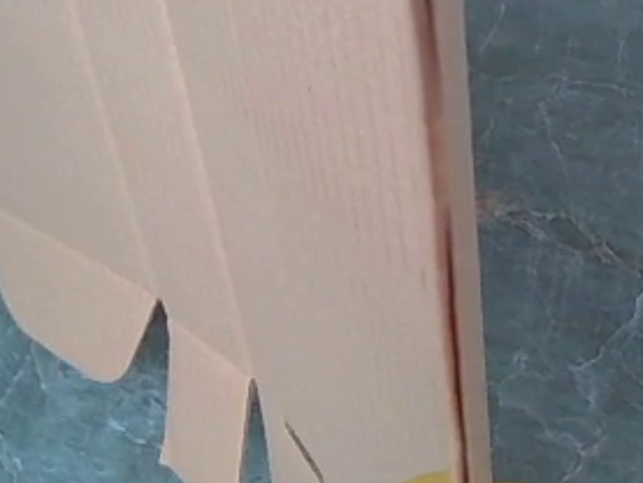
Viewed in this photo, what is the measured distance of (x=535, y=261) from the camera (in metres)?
0.290

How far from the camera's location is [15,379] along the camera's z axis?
0.995 feet

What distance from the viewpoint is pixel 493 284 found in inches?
11.39

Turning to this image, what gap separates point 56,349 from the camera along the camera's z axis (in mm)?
295

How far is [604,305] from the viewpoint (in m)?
0.281

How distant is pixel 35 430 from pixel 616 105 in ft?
0.700

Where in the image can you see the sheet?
[203,31]

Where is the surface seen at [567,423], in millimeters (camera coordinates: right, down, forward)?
(75, 56, 272)

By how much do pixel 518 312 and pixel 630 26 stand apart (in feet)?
0.376

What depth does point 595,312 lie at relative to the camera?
0.923 ft

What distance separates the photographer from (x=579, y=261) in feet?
0.942

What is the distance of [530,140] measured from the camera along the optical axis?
30.4cm

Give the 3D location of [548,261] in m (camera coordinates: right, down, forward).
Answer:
(0.074, 0.007, 0.289)
